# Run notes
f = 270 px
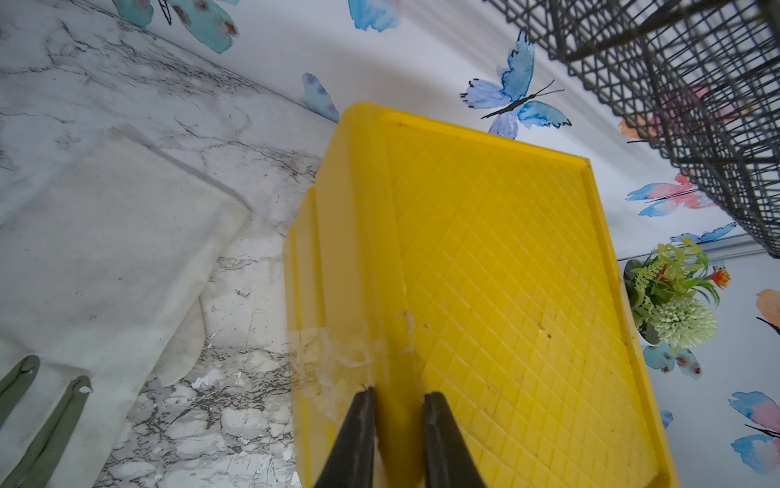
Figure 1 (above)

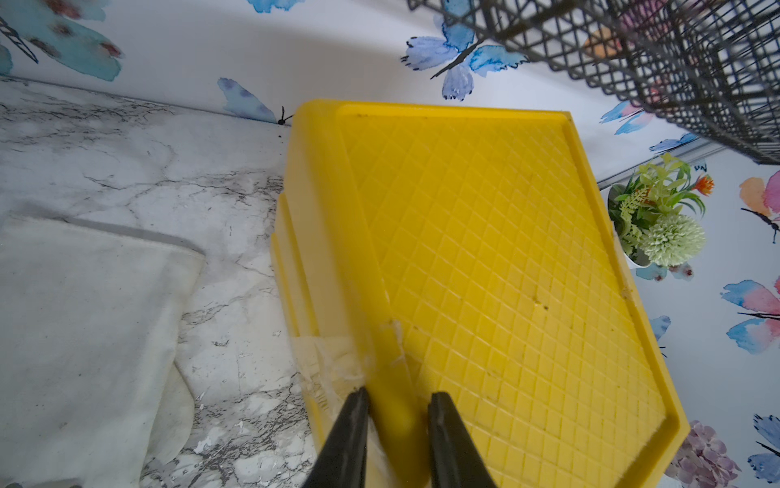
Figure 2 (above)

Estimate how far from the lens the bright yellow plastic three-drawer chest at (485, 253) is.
129 millimetres.

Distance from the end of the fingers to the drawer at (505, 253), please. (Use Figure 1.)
83 millimetres.

